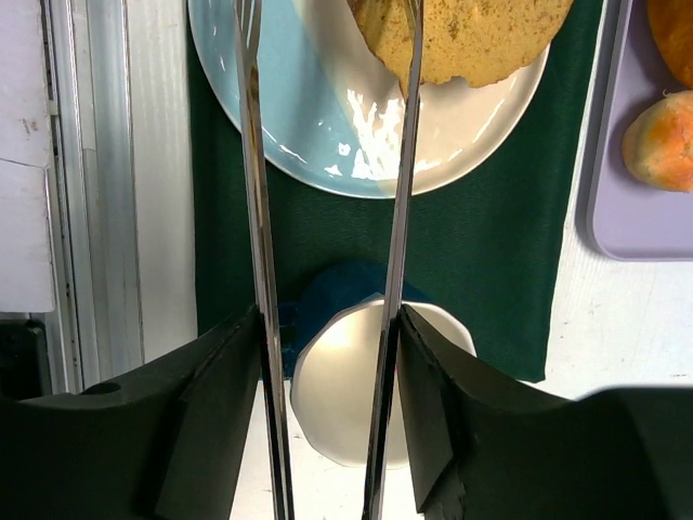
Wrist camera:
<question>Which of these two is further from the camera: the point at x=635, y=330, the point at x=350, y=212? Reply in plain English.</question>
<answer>Between the point at x=635, y=330 and the point at x=350, y=212, the object deeper in the scene is the point at x=635, y=330.</answer>
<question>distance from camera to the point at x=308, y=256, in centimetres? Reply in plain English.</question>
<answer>The camera is separated from the point at x=308, y=256 by 27 cm.</answer>
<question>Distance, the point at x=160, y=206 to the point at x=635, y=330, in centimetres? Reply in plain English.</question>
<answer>A string stretched from the point at x=160, y=206 to the point at x=635, y=330 would measure 37 cm.</answer>
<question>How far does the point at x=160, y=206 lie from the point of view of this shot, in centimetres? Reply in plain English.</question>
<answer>The image puts the point at x=160, y=206 at a depth of 26 cm.</answer>
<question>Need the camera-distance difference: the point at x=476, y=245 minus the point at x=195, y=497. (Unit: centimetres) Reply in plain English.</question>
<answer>The front-to-back separation from the point at x=195, y=497 back to the point at x=476, y=245 is 20 cm.</answer>
